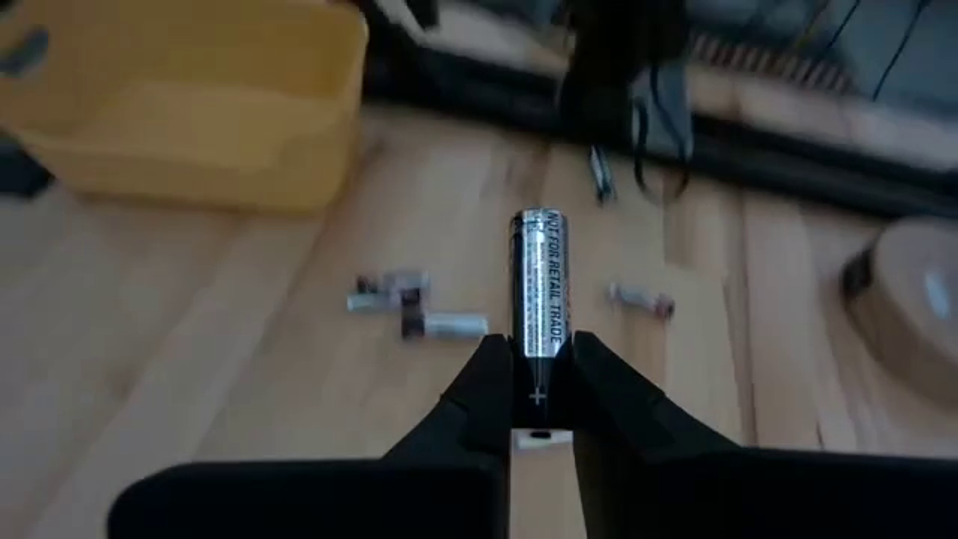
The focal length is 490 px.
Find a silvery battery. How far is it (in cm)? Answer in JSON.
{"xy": [541, 225], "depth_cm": 11.2}
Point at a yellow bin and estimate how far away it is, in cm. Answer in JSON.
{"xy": [184, 104], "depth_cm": 36.8}
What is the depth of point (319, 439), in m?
0.242
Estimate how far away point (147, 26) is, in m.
0.343
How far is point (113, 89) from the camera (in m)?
0.354
